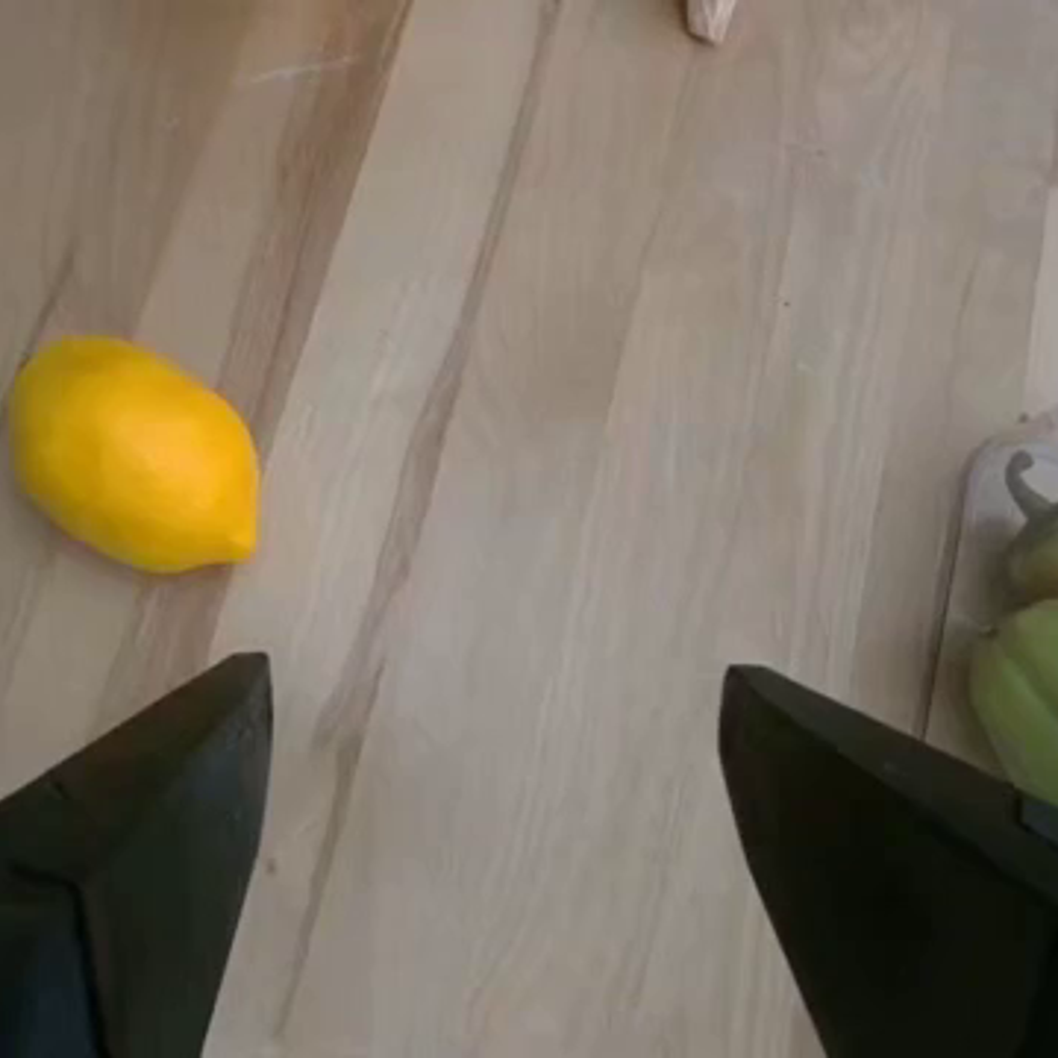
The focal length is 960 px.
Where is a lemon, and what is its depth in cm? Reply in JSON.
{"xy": [136, 456], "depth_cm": 21.9}
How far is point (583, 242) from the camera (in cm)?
30.2
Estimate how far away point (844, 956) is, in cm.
8.2
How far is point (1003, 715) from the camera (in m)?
0.273
